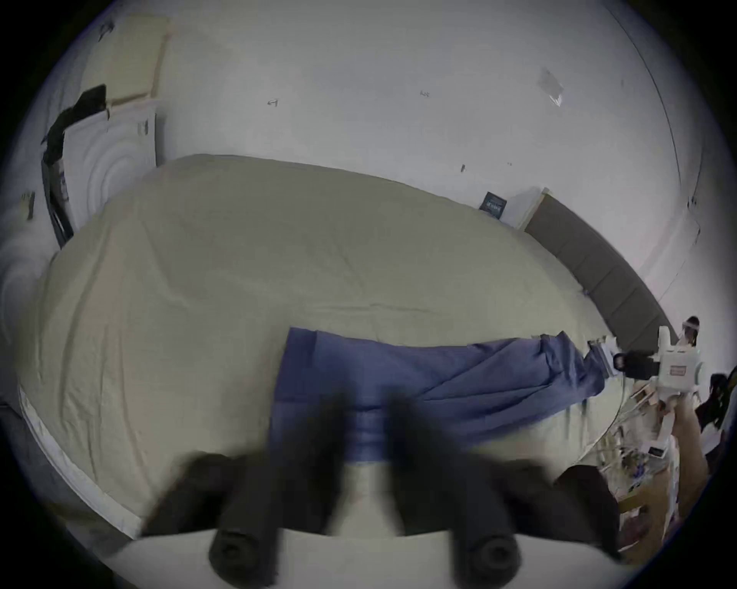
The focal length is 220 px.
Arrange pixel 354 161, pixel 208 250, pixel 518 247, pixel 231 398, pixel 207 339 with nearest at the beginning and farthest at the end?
pixel 231 398 < pixel 207 339 < pixel 208 250 < pixel 518 247 < pixel 354 161

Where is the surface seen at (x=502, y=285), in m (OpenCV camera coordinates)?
(0.345, -0.025, 0.494)

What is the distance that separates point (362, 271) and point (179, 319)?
0.29 metres

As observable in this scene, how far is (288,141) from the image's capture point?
0.78m

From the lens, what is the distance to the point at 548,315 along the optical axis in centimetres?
47.8

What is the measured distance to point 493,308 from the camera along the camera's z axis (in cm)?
41.2

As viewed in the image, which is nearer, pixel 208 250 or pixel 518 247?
pixel 208 250

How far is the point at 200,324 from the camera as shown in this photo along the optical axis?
218 mm

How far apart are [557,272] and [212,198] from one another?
51.41 inches

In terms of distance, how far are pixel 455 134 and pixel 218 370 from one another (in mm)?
1219

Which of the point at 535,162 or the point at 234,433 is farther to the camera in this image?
the point at 535,162

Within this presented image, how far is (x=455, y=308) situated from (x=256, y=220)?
432 mm

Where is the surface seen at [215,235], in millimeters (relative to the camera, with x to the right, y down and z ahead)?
(-288, -113, 334)

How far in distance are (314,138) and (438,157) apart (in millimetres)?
597

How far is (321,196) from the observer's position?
22.29 inches

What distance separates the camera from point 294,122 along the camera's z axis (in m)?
0.72

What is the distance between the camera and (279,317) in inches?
10.27

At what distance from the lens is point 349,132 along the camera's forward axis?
0.79 meters

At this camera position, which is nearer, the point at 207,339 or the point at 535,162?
the point at 207,339

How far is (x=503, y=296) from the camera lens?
461 millimetres

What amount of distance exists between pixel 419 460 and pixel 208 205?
0.59m

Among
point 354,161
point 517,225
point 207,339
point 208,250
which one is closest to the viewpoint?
point 207,339

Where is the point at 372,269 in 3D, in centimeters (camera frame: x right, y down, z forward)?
(0.7, -4.6, 38.3)
